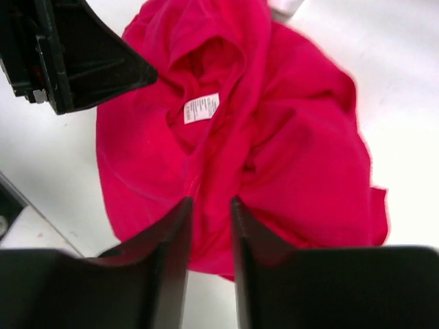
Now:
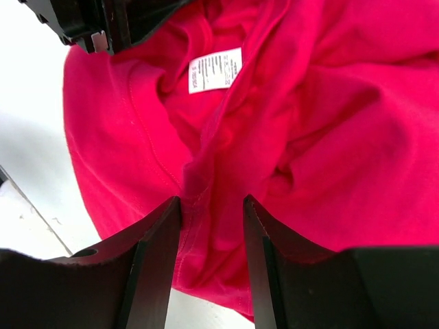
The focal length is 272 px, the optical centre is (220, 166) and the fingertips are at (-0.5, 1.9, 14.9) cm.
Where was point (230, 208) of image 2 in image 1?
[217, 190]
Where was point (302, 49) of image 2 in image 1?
[254, 92]
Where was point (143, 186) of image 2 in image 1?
[158, 181]
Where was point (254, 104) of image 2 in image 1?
[228, 126]
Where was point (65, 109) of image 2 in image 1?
[98, 136]
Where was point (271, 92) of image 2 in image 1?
[238, 116]
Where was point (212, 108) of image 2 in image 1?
[201, 131]
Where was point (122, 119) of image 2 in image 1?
[142, 140]
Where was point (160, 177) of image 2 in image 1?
[168, 175]
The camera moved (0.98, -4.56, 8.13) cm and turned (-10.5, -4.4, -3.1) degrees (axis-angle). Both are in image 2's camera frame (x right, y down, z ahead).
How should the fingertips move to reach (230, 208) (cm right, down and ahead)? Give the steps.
Match in image 1: (217, 190)
Lens distortion: small
With the camera's turn undone = (217, 190) rotated by (10.5, 4.4, 3.1) degrees = (238, 140)
Disparity in y = 140 - 208 = -68 px
Pixels from centre = 140 - 166 = -26 px
Depth = (focal length · move down - pixels from centre · move ahead) / disparity = (272 · (-4.56) - (-26) · 8.13) / (-68) = (-1240.32 - (-211.38)) / (-68) = -1028.94 / (-68) = 15.1 cm
Right of the camera = (x - centre x) · depth / focal length = (230 - 220) · 15.1 / 272 = 0.6 cm
Down from the camera = (y - centre y) · depth / focal length = (208 - 166) · 15.1 / 272 = 2.3 cm
Offset = (right, down, depth) - fingertips = (0.6, 2.3, 15.1) - (-0.5, 1.9, 14.9) = (1.1, 0.4, 0.2) cm
Would the fingertips close on that exact spot? yes
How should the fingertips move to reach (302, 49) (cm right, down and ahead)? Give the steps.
Match in image 1: (254, 92)
Lens distortion: small, but the shift is too small to rely on once the turn is undone
Depth ≈ 13.8 cm
Right of the camera = (x - centre x) · depth / focal length = (302 - 220) · 13.8 / 272 = 4.2 cm
Down from the camera = (y - centre y) · depth / focal length = (49 - 166) · 13.8 / 272 = -5.9 cm
Offset = (right, down, depth) - fingertips = (4.2, -5.9, 13.8) - (-0.5, 1.9, 14.9) = (4.7, -7.8, -1.1) cm
Would the fingertips close on that exact spot? no
